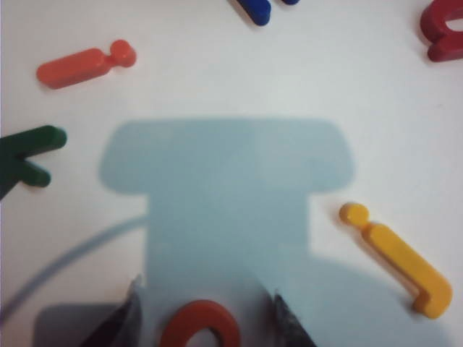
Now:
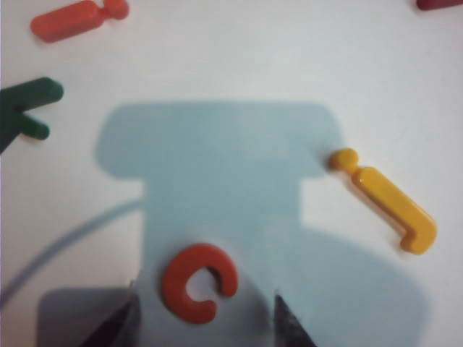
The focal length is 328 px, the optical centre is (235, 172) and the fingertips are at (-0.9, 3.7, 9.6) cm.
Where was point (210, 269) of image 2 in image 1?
[212, 331]
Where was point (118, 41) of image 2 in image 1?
[124, 88]
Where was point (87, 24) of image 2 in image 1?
[94, 71]
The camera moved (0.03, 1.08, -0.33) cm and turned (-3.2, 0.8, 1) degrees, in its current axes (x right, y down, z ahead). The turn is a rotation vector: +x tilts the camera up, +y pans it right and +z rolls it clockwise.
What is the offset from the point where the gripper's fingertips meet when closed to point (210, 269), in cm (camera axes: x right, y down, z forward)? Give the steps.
Same point in image 1: (212, 331)
Lens distortion: small
Without the rotation = (212, 331) rotated by (3.2, -0.8, -1) degrees = (211, 309)
Shift in y = 309 - 269 = 40 px
Pixels from centre = 309 - 172 = 137 px
Depth = (focal length * move down - pixels from centre * move ahead) / shift = (328 * 1.08 - 137 * (-0.33)) / 40 = (354.24 - (-45.21)) / 40 = 399.45 / 40 = 10.0 cm
Right of the camera = (x - centre x) * depth / focal length = (210 - 235) * 10.0 / 328 = -0.8 cm
Down from the camera = (y - centre y) * depth / focal length = (269 - 172) * 10.0 / 328 = 3.0 cm
Offset = (right, down, depth) - fingertips = (-0.8, 3.0, 10.0) - (-0.9, 3.7, 9.6) = (0.1, -0.7, 0.4) cm
Would the fingertips close on that exact spot? maybe
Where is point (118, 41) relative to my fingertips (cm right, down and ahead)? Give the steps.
Same point in image 1: (124, 88)
Lens distortion: small
Without the rotation = (124, 88) rotated by (3.2, -0.8, -1) degrees = (115, 70)
Shift in y = 70 - 41 = 29 px
Pixels from centre = 70 - 172 = -102 px
Depth = (focal length * move down - pixels from centre * move ahead) / shift = (328 * 1.08 - (-102) * (-0.33)) / 29 = (354.24 - 33.66) / 29 = 320.58 / 29 = 11.1 cm
Right of the camera = (x - centre x) * depth / focal length = (118 - 235) * 11.1 / 328 = -4.0 cm
Down from the camera = (y - centre y) * depth / focal length = (41 - 172) * 11.1 / 328 = -4.4 cm
Offset = (right, down, depth) - fingertips = (-4.0, -4.4, 11.1) - (-0.9, 3.7, 9.6) = (-3.1, -8.1, 1.5) cm
Would the fingertips close on that exact spot? no
